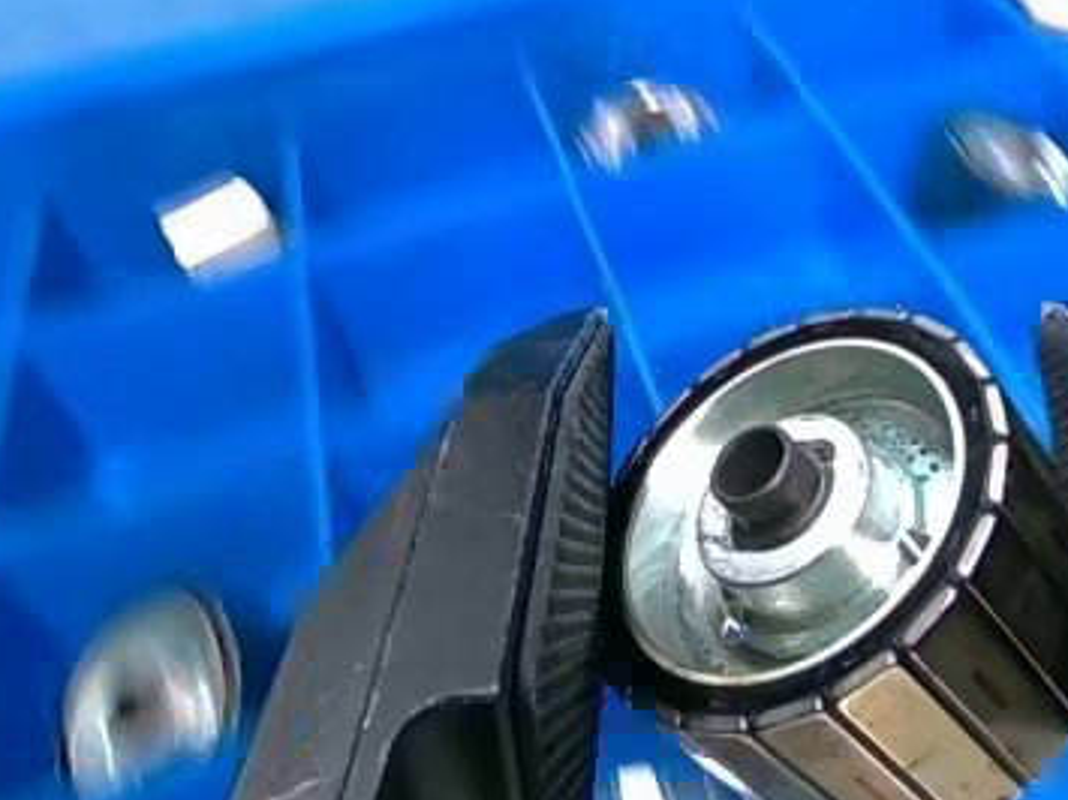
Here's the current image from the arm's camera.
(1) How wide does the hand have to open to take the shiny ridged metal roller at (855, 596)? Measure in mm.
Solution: Maybe 38 millimeters.
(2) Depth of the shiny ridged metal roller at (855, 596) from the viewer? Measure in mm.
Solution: The camera is 76 millimeters from the shiny ridged metal roller at (855, 596).
